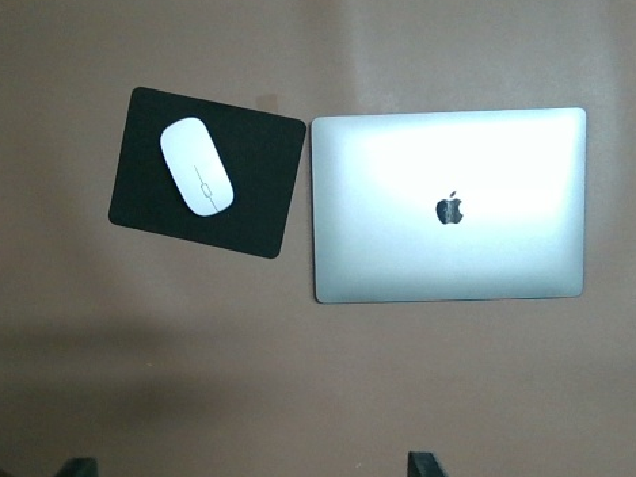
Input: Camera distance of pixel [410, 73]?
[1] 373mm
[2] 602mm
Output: 2
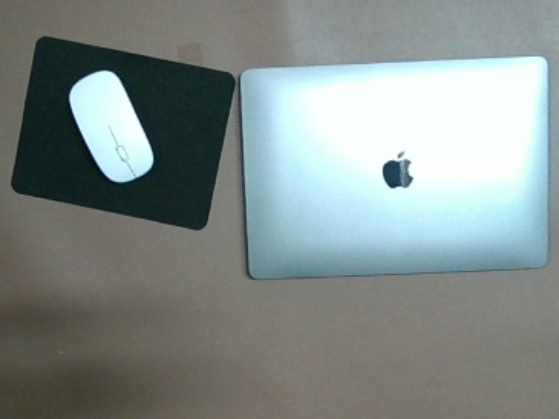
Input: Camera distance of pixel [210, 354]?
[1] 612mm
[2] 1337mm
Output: 1
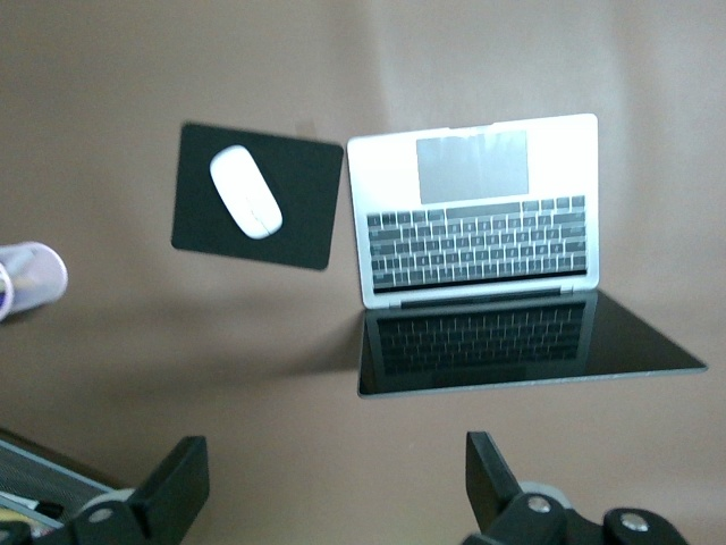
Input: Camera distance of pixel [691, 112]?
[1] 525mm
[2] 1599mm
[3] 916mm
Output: 1
